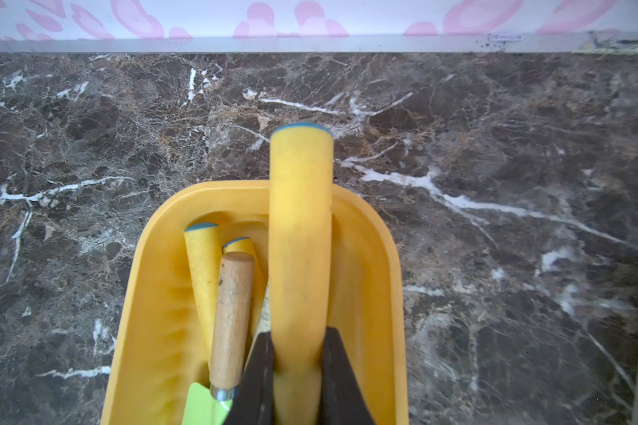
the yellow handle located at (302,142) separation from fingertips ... 7 centimetres
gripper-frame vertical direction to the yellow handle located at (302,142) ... up
